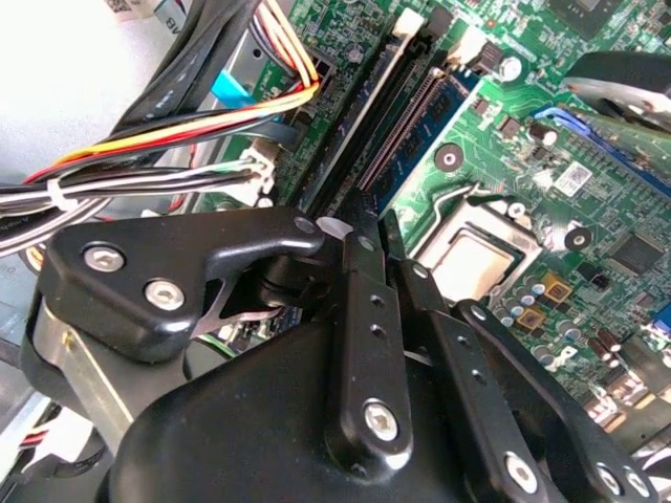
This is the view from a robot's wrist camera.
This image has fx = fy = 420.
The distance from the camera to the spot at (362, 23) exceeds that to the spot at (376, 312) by 5.3 cm.
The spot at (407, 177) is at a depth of 14.8 cm.
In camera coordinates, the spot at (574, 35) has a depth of 14.8 cm.
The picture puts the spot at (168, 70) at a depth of 9.9 cm.
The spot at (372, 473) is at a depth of 6.4 cm.
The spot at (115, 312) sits 6.9 cm from the camera.
